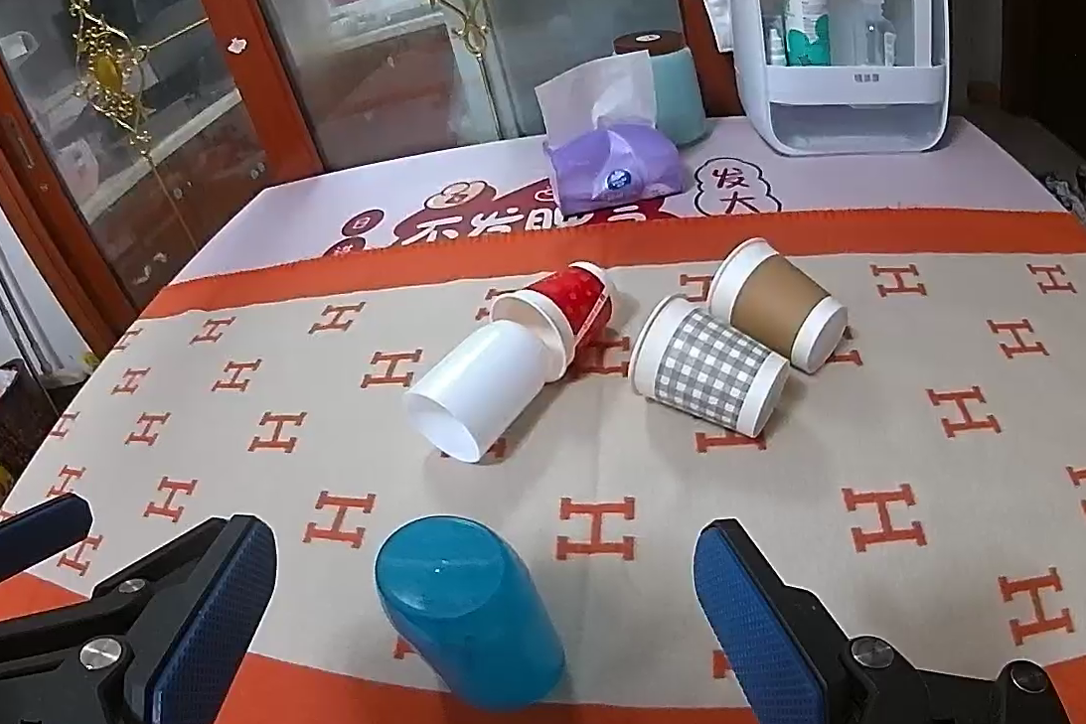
(1) How much is the width of the white cup at x=483, y=384? A rough figure will do.
Solution: roughly 6 cm
(2) Compare the white cup at x=483, y=384 with the purple tissue pack: which one is closer to the camera?
Solution: The white cup, by the look of it.
(3) Compute the real length of the white cup at x=483, y=384. A rough figure will do.
Solution: Somewhere around 11 cm.
(4) How do the H-patterned cloth at x=952, y=497 and the blue plastic cup at x=455, y=591 compare, which is closer to the camera?
Solution: It looks like the blue plastic cup is nearer.
(5) Please compute the straight-line distance between the H-patterned cloth at x=952, y=497 and the blue plastic cup at x=455, y=591. A rough figure will do.
Solution: I'd say 30 cm.
